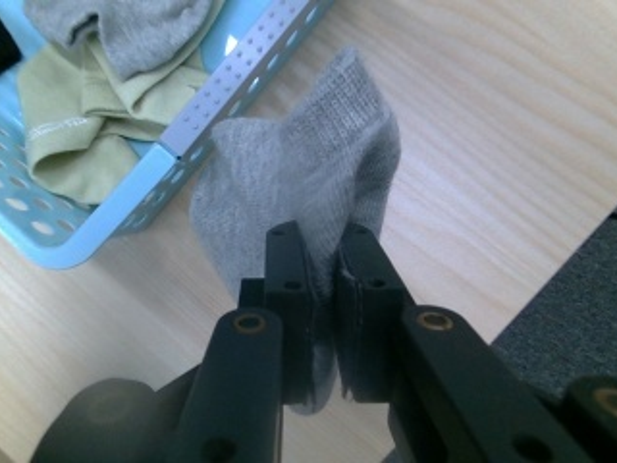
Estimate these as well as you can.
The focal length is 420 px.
The camera is separated from the point at column 141, row 317 by 23 centimeters.
Between the point at column 60, row 99 and the point at column 361, row 315, the distance is 21 centimeters.
In this photo, of the point at column 614, row 29 and the point at column 361, row 315, the more distant one is the point at column 614, row 29.
Of the point at column 60, row 137 and the point at column 590, row 151, the one with the larger depth is the point at column 590, row 151.
Looking through the camera, the point at column 97, row 272 is about 23 centimeters away.
The segment joining the point at column 141, row 317 and the point at column 60, row 137 has a length of 10 centimeters.
The distance between the lens and the point at column 60, row 99 is 21 centimeters.
